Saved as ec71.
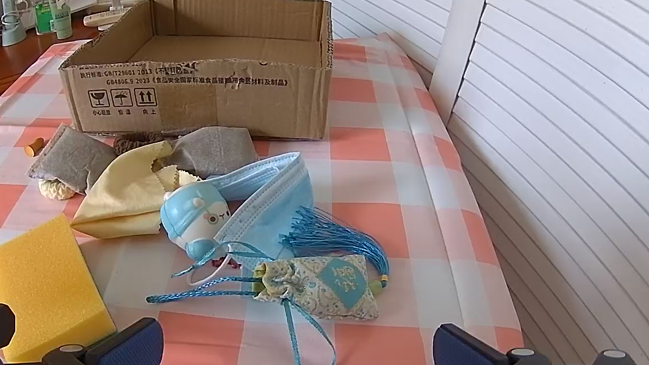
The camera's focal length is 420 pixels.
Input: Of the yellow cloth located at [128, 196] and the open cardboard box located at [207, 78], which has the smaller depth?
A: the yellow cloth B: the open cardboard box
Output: A
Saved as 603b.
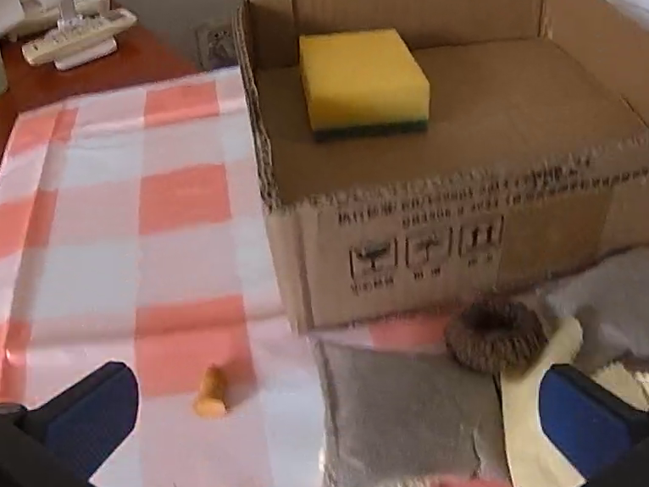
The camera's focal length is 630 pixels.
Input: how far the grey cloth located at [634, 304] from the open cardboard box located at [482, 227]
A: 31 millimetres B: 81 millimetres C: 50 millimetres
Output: B
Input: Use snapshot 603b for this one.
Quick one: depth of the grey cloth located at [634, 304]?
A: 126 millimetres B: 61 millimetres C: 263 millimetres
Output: C
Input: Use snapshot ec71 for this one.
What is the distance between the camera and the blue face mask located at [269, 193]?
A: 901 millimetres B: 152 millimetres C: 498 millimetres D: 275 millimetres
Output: D
